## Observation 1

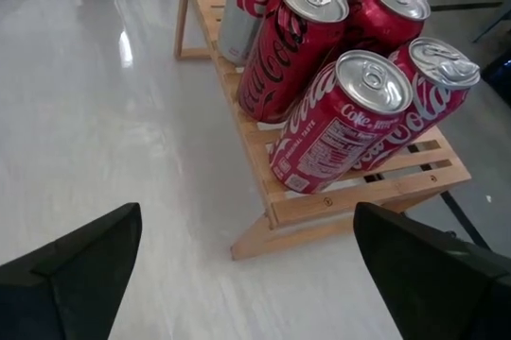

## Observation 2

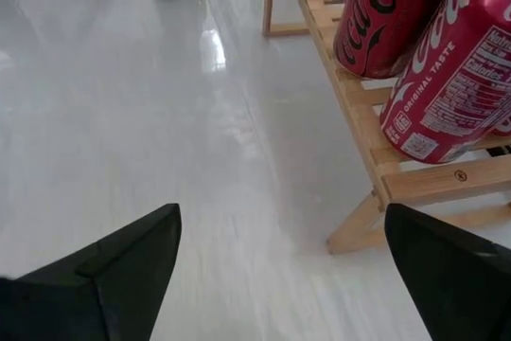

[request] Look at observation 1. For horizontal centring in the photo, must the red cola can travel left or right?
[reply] Left
